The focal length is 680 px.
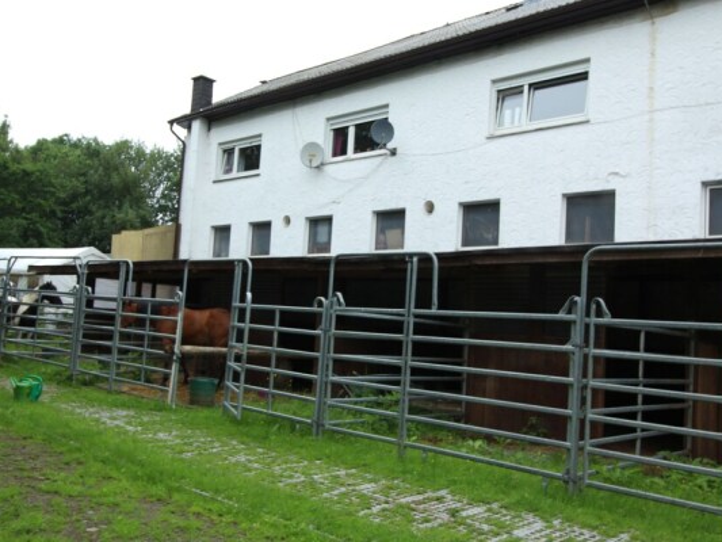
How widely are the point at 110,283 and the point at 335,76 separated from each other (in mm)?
12862

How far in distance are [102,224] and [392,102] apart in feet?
137

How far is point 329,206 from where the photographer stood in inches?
620

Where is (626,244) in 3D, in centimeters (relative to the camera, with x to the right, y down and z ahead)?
(243, -24, 633)

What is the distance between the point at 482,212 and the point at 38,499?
9.68 metres

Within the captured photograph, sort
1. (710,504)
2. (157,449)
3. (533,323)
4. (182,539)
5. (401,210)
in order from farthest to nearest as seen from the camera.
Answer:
(401,210) > (533,323) > (157,449) > (710,504) > (182,539)

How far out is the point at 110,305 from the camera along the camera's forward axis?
2315cm

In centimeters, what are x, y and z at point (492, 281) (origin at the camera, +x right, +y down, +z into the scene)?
(223, 17, 1166)

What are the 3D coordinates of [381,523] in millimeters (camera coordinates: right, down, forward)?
(149, 1863, 5052)

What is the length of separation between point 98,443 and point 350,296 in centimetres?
794

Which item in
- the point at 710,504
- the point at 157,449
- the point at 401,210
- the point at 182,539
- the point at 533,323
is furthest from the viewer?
the point at 401,210

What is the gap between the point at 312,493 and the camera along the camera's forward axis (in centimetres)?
580

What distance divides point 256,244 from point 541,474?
12.5 meters

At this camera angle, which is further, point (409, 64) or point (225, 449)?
point (409, 64)

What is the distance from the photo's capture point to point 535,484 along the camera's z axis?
6379mm

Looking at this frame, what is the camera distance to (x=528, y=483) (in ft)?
21.0

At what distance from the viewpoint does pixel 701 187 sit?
10353mm

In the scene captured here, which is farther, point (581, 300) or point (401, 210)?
point (401, 210)

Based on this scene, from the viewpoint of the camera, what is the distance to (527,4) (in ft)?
50.6

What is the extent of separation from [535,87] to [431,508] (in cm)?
948

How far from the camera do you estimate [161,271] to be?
46.4 ft

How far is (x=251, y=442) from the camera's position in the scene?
309 inches

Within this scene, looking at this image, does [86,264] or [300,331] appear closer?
[300,331]
